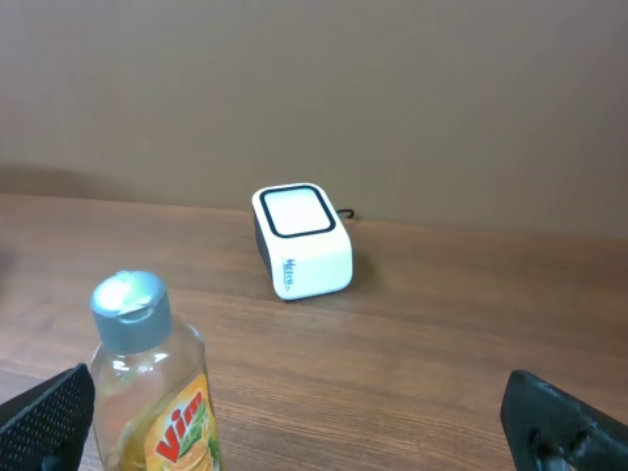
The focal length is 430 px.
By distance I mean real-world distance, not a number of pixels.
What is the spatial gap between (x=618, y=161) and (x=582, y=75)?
0.391ft

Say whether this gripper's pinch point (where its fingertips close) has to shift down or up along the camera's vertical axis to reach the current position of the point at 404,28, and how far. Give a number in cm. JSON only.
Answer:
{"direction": "up", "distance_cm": 28.9}

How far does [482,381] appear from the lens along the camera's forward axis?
34.9 centimetres

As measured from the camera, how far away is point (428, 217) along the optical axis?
62.2cm

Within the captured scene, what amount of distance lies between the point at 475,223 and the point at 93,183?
2.084 ft

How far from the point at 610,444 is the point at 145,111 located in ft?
2.283

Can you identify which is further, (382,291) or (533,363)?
(382,291)

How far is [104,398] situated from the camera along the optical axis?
0.187 metres

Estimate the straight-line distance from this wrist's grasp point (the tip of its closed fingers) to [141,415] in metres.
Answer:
0.126

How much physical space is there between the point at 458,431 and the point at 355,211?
0.384 meters

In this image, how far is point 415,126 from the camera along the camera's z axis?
57.0 centimetres

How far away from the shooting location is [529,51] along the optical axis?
504mm

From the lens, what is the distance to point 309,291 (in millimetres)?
454

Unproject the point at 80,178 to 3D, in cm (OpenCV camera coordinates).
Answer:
(-41.4, -10.1, 73.3)

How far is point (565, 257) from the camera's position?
0.535 m

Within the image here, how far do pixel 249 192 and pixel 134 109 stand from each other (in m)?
0.223

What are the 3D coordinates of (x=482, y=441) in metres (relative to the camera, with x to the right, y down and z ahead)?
(0.117, 0.144, 0.298)

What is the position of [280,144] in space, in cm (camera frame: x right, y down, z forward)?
(-5.0, -13.4, 62.3)

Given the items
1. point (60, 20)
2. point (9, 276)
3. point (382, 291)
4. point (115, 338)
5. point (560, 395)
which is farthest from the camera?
point (60, 20)

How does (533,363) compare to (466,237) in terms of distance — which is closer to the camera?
(533,363)

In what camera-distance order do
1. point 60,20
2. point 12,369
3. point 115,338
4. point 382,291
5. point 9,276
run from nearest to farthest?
point 115,338 < point 12,369 < point 382,291 < point 9,276 < point 60,20

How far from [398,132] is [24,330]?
0.496m

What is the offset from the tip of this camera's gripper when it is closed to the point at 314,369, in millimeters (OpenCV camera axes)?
(4, 80, 268)

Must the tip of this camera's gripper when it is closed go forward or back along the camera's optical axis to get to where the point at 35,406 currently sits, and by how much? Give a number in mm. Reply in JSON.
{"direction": "back", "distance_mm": 22}

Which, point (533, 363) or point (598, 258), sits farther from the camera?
point (598, 258)

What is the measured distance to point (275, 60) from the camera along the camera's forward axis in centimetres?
57.2

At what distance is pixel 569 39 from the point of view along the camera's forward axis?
0.490 metres
